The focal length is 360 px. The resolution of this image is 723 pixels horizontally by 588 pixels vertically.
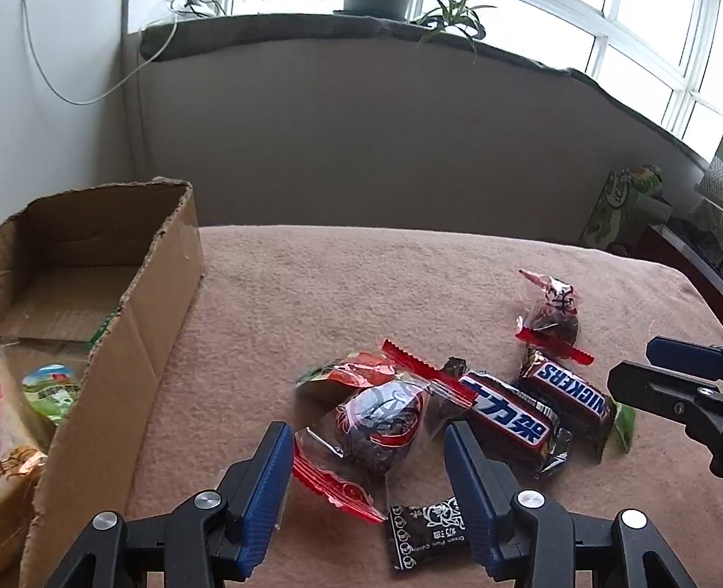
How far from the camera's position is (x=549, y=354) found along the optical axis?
0.20 m

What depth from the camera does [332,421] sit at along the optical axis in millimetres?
142

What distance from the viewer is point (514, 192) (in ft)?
2.56

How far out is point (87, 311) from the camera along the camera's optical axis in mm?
187

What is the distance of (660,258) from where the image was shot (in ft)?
2.12

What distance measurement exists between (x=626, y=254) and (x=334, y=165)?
0.74 meters

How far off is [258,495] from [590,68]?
1.95 meters

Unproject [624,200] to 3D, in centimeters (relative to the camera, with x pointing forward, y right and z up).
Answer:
(73.2, 66.3, 26.3)

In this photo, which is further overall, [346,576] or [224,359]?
[224,359]

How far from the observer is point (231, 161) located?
64.1 centimetres

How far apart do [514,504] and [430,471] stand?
3.48 inches

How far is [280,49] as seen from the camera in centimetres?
51.9

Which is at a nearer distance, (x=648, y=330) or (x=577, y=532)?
(x=577, y=532)

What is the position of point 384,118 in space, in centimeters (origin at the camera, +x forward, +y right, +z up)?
(63.1, 4.1, 33.3)

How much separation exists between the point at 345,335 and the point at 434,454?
83 mm

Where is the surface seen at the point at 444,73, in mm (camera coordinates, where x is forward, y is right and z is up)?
(582, 150, 419)

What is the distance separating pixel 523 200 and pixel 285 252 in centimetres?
72.8

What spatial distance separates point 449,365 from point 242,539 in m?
0.14

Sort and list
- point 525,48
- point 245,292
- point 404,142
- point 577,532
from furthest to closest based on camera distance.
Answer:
point 525,48 > point 404,142 > point 245,292 > point 577,532

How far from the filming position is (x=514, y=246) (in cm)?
31.3

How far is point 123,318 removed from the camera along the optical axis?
0.12m

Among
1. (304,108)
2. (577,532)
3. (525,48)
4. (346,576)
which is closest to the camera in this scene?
(577,532)

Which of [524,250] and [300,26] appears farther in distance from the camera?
[300,26]
